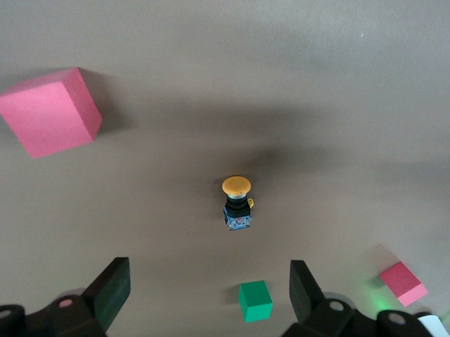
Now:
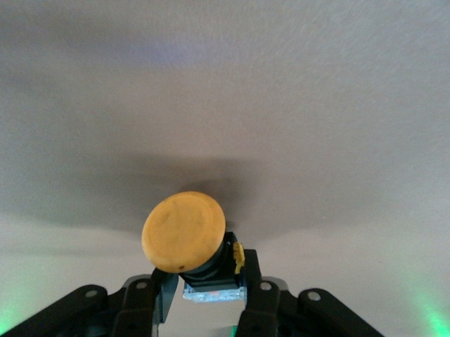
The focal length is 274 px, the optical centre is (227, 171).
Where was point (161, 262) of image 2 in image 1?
[229, 190]
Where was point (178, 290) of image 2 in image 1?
[215, 243]
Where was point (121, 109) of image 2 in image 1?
[214, 145]
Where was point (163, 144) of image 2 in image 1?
[224, 156]
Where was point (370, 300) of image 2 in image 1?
[313, 248]
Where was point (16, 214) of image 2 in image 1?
[162, 191]
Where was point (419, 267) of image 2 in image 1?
[327, 217]
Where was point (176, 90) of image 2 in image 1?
[230, 139]
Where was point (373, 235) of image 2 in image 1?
[300, 196]
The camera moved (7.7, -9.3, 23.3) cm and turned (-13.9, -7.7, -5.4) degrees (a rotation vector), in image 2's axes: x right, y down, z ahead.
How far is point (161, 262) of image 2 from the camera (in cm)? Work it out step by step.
In image 1: (229, 190)
Lens distortion: small
Without the rotation = (229, 190) rotated by (13.9, 7.7, 5.4) degrees = (268, 125)
Shift in y = 125 - 262 = -137 px
Pixels from centre = 125 - 171 = -46 px
Depth = (focal length × move down - pixels from centre × move ahead) / shift = (274 × (-9.3) - (-46) × 23.3) / (-137) = (-2548.2 - (-1071.8)) / (-137) = -1476.4 / (-137) = 10.8 cm
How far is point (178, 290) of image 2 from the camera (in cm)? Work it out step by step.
In image 1: (215, 243)
Lens distortion: small
Without the rotation = (215, 243) rotated by (13.9, 7.7, 5.4) degrees = (248, 175)
Shift in y = 175 - 290 = -115 px
Pixels from centre = 175 - 171 = 4 px
Depth = (focal length × move down - pixels from centre × move ahead) / shift = (274 × (-9.3) - 4 × 23.3) / (-115) = (-2548.2 - 93.2) / (-115) = -2641.4 / (-115) = 23.0 cm
